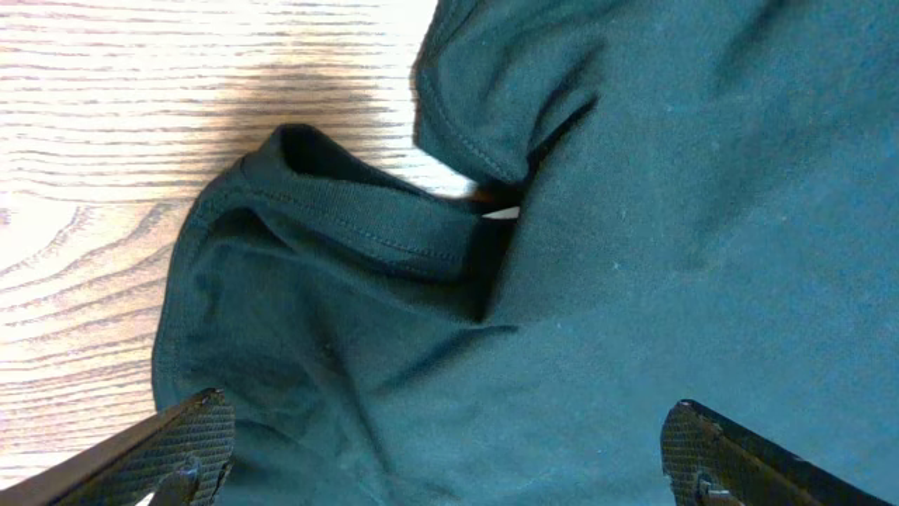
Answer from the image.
How big is the gap between the gripper tips and the black fabric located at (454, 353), in centimeters?

~13.1 cm

